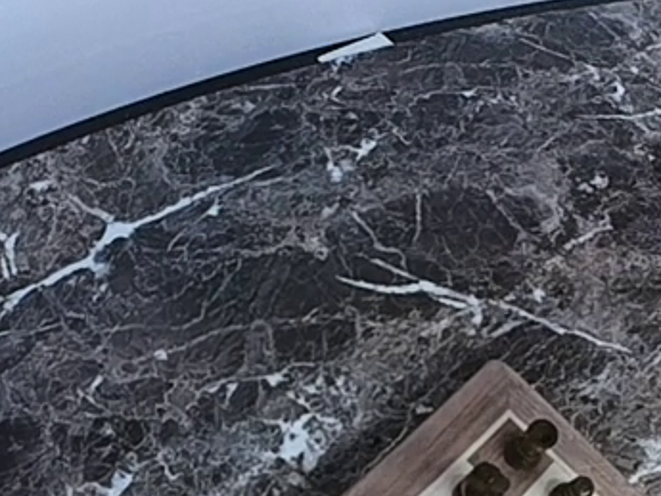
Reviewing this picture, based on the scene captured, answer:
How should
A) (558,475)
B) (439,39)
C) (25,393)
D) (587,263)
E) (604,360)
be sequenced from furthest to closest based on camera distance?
(439,39) → (587,263) → (604,360) → (25,393) → (558,475)

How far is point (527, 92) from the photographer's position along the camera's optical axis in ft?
1.508

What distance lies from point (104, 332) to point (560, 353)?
0.811ft

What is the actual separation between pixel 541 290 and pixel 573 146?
12.7 cm

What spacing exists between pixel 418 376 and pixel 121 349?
0.155 meters

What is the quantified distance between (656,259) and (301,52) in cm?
29.6

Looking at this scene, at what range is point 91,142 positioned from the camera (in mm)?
408

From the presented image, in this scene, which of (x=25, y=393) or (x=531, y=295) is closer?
(x=25, y=393)

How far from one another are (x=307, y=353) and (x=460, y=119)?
0.202 m

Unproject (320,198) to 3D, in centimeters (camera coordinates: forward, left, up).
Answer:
(39.2, 0.6, 3.0)

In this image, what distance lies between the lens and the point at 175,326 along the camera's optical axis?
0.339m

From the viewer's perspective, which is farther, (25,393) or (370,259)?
(370,259)

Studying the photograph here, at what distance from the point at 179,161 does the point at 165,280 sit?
0.282 ft

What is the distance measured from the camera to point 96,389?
316 mm

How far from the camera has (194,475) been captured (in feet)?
0.968

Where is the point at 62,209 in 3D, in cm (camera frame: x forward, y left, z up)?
(37.7, 16.2, 2.5)

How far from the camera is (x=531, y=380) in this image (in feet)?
1.092

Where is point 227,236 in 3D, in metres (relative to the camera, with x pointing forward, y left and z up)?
(0.373, 0.059, 0.007)

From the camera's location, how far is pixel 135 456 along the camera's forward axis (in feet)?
0.979

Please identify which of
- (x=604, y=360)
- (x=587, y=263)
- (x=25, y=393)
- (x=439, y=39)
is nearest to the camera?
(x=25, y=393)

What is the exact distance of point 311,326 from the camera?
344 mm

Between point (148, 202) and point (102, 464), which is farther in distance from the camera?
point (148, 202)

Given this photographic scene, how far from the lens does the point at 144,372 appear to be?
32.4cm
